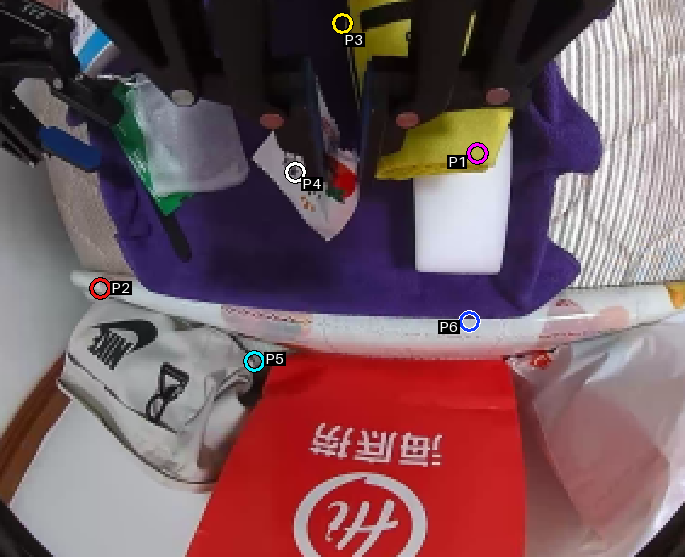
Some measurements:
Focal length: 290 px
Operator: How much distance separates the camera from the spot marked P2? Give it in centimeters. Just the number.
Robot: 30.7
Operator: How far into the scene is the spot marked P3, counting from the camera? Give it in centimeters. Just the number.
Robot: 11.3
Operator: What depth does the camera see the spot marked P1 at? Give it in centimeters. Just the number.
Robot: 8.8
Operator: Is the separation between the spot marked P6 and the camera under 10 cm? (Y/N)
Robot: N.
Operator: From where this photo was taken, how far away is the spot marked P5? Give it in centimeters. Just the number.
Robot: 31.5
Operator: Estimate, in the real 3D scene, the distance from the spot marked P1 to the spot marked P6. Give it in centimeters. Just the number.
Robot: 11.4
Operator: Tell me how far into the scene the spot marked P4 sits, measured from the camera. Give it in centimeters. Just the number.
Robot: 13.5
